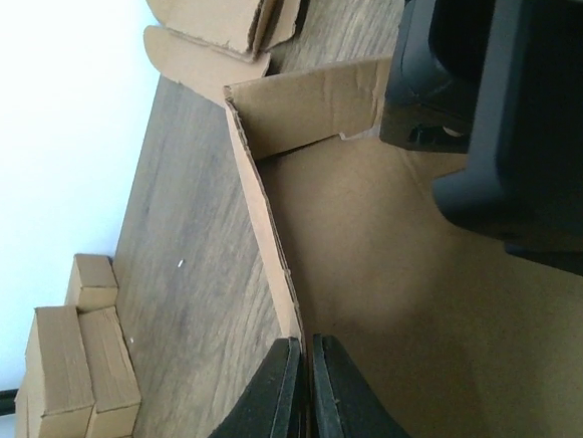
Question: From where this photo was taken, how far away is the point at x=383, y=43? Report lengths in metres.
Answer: 0.233m

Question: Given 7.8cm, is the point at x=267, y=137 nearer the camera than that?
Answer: No

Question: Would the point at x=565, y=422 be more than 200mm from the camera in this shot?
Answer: No

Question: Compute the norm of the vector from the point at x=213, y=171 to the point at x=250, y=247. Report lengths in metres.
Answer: 0.108m

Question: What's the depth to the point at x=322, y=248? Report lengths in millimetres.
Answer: 128mm

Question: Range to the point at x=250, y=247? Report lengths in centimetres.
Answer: 32.8cm

